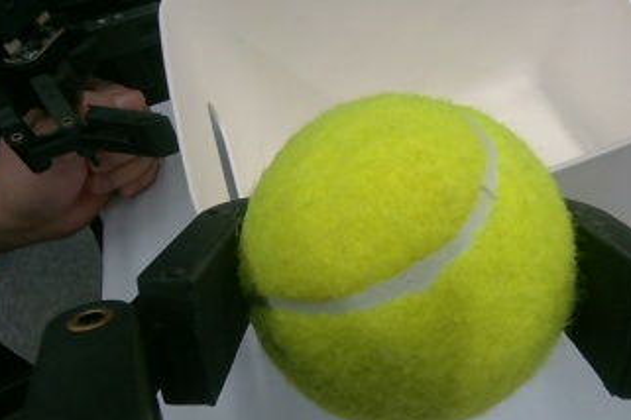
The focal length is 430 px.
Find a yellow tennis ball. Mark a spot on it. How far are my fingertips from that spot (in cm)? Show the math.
Where the fingertips would meet: pixel (400, 268), depth ~ 11.2 cm
Yellow tennis ball: pixel (409, 260), depth ~ 6.8 cm
Forward = object depth - fingertip depth = 6.8 - 11.2 = -4.4 cm
Right of the fingertips ~ -0.2 cm
Down from the fingertips ~ -0.5 cm
Total distance = sqrt(forward**2 + right**2 + down**2) = sqrt((-4.4)**2 + (-0.2)**2 + (-0.5)**2) = 4.4 cm
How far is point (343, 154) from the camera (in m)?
0.074
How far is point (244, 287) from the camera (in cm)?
8.7
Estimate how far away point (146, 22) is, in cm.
26.3
